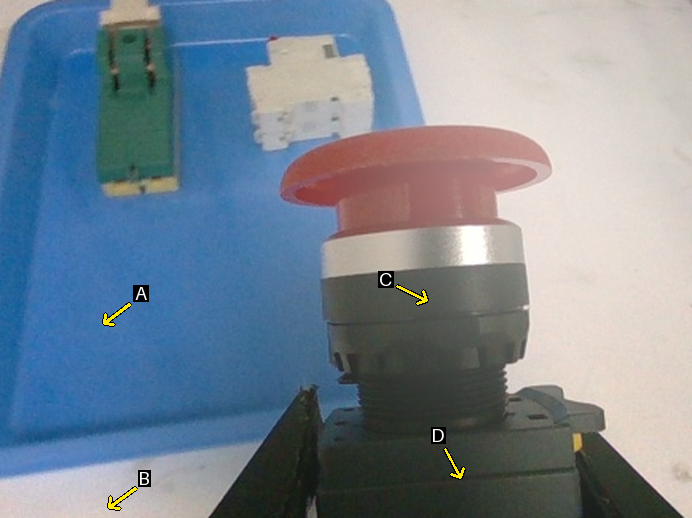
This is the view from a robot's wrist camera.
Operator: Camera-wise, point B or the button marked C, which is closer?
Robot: The button marked C
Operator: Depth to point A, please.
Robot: 35.7 centimetres
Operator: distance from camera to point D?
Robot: 7.5 centimetres
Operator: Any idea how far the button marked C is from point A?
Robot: 31.5 centimetres
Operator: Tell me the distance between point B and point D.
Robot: 28.0 centimetres
